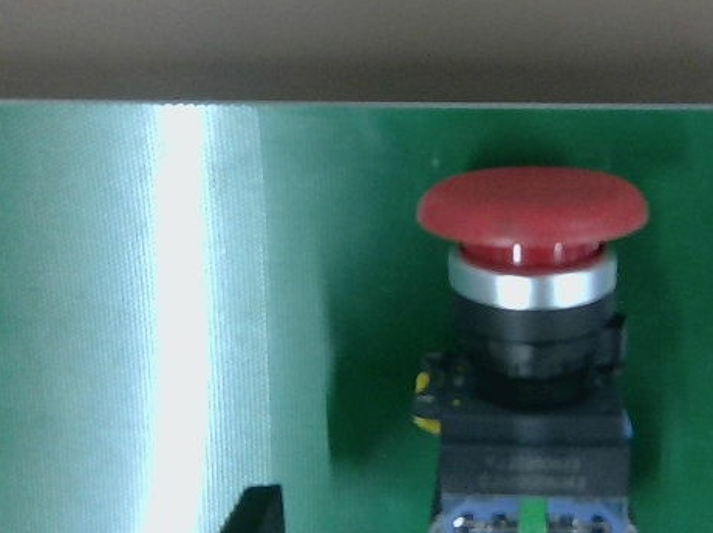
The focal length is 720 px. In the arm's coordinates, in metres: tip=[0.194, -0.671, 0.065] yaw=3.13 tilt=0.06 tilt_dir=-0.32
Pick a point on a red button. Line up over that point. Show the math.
Red button: at (515, 217)
Where the gripper would land: (498, 498)
Error right in the picture ≈ 0.003 m
Error up in the picture ≈ 0.065 m
Picture right, in the arm's axes = (cos(yaw), sin(yaw)) = (cos(3.13), sin(3.13)) = (-1.000, 0.012)
Picture up, in the arm's axes = (-sin(yaw), cos(yaw)) = (-0.012, -1.000)
Move = error right * picture right + error up * picture up = 0.003 * (-1.000, 0.012) + 0.065 * (-0.012, -1.000) = (-0.004, -0.065) m
Goal = tip + move = (0.194, -0.671) + (-0.004, -0.065) = (0.190, -0.736) m
Length of the move = sqrt((-0.004)^2 + (-0.065)^2) = 0.065 m
Lined up before the move (within 0.02 m)? 0.065 >= 0.02, so no
